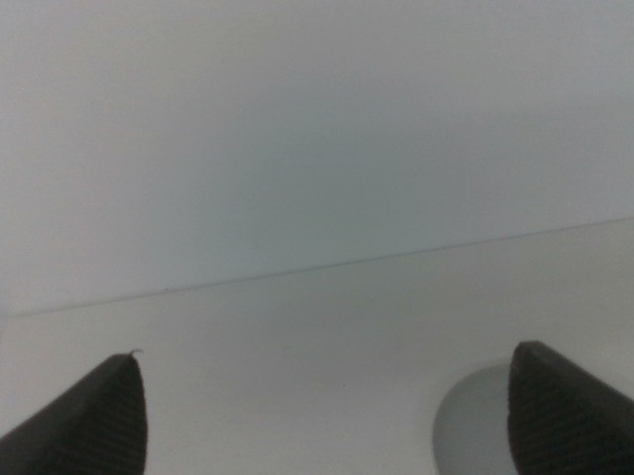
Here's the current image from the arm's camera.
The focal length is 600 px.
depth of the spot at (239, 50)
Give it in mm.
537 millimetres

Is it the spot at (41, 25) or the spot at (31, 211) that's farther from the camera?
the spot at (31, 211)

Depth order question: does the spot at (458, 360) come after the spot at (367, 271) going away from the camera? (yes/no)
no

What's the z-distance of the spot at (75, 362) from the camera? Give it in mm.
604 millimetres

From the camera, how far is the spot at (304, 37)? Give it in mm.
543 millimetres

